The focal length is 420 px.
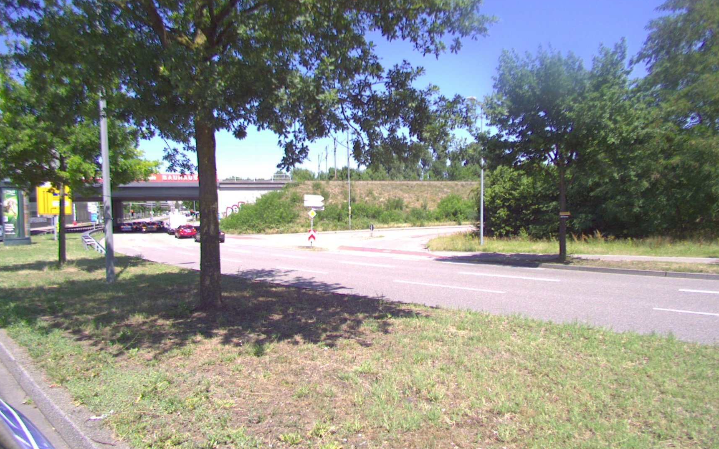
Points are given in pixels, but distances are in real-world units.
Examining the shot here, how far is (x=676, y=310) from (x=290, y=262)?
1410cm

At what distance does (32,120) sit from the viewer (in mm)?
11616

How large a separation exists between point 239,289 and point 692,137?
20.2 m

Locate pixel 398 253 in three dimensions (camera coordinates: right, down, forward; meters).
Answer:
(2.37, 1.69, 25.17)

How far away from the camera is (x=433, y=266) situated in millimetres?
16580

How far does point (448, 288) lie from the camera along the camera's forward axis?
395 inches

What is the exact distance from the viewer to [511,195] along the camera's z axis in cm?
2812

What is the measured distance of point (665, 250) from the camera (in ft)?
58.3

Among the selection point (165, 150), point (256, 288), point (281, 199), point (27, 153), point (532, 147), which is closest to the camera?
point (165, 150)

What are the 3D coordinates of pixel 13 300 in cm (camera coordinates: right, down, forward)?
(-656, 140, 784)

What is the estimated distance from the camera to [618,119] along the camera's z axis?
1359cm

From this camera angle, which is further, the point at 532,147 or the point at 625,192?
the point at 625,192

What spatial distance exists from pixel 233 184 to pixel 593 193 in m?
46.1

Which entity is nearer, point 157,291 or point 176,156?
point 176,156

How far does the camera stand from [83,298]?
8226mm

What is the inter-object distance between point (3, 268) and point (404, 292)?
49.1 feet

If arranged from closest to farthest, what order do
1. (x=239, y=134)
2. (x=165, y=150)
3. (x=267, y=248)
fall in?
(x=239, y=134)
(x=165, y=150)
(x=267, y=248)

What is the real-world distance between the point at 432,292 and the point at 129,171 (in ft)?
34.7

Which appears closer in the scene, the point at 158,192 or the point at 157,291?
the point at 157,291

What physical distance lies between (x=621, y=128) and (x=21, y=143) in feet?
62.3

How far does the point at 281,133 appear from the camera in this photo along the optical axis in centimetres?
446

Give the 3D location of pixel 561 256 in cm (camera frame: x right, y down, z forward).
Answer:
(902, 140, 1867)

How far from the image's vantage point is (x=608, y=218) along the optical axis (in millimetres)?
23188
